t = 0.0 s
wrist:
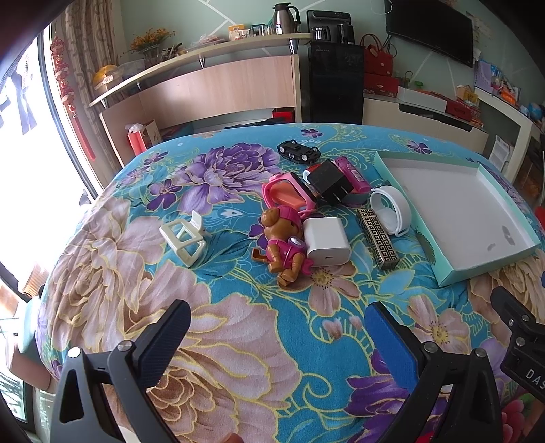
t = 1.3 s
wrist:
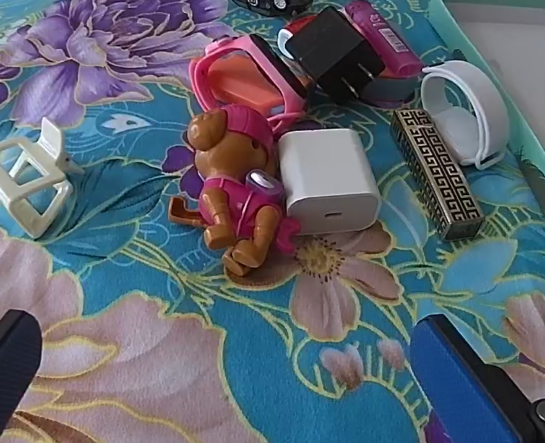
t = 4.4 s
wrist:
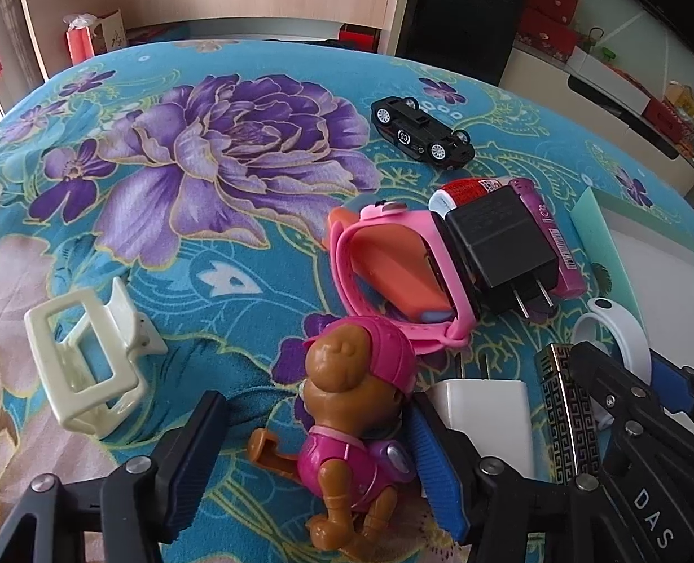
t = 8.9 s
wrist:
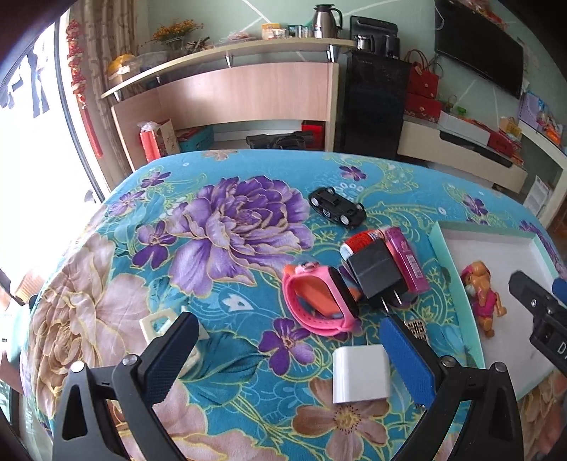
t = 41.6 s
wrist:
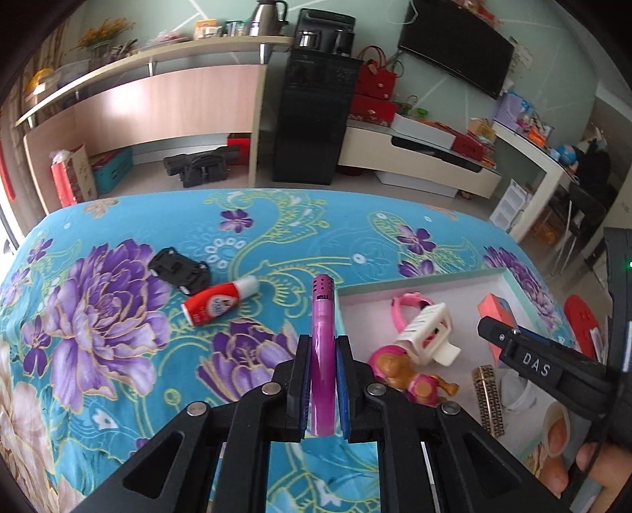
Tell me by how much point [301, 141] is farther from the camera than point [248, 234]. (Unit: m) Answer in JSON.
{"answer_m": 0.769}
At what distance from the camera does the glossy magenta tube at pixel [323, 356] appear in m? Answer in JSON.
{"answer_m": 0.104}
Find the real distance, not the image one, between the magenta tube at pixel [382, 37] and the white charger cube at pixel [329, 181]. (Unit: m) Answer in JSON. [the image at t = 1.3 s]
{"answer_m": 0.125}
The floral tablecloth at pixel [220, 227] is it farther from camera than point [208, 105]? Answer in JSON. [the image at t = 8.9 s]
{"answer": false}
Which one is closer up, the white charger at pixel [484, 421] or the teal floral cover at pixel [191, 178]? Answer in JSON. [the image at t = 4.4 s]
{"answer": "white charger"}
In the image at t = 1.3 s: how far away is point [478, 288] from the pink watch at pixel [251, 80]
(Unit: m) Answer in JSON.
{"answer_m": 0.163}
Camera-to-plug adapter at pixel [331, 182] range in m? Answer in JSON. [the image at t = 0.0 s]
{"answer_m": 0.233}
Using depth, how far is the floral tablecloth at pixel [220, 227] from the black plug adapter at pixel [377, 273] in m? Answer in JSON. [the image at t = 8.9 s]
{"answer_m": 0.186}
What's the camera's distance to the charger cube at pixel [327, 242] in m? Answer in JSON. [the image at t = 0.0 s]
{"answer_m": 0.187}
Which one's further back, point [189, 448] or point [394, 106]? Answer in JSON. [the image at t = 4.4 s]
{"answer": "point [394, 106]"}
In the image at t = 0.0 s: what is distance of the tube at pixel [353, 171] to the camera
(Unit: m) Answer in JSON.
{"answer_m": 0.257}
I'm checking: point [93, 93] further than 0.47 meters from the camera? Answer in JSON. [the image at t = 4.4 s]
{"answer": false}
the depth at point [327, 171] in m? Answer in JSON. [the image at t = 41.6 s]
{"answer_m": 1.198}
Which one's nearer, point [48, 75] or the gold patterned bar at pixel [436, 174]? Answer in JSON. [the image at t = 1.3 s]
{"answer": "gold patterned bar at pixel [436, 174]"}
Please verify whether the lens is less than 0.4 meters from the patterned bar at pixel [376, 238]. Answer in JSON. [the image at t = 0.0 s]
{"answer": true}
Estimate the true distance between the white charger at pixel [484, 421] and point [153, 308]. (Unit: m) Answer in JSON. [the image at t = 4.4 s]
{"answer_m": 0.141}
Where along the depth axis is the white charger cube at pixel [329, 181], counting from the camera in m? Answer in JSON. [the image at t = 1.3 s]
{"answer_m": 0.189}
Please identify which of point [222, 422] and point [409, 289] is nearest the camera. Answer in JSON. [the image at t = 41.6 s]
{"answer": "point [222, 422]"}
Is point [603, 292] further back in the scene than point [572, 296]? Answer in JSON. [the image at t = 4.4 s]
{"answer": true}
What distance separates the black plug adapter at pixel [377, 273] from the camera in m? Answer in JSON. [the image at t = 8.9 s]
{"answer_m": 0.173}
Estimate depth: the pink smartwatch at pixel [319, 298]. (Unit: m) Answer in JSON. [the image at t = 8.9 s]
{"answer_m": 0.178}
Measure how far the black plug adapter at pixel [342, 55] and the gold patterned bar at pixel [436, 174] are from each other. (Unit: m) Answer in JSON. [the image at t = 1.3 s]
{"answer_m": 0.083}
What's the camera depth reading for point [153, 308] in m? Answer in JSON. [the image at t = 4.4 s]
{"answer_m": 0.134}
